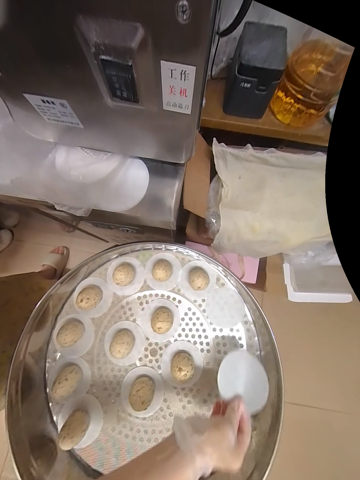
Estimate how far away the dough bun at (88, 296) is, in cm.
40.8
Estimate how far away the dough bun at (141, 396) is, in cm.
36.8
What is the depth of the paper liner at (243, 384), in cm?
33.4
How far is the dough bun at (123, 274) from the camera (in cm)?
42.0
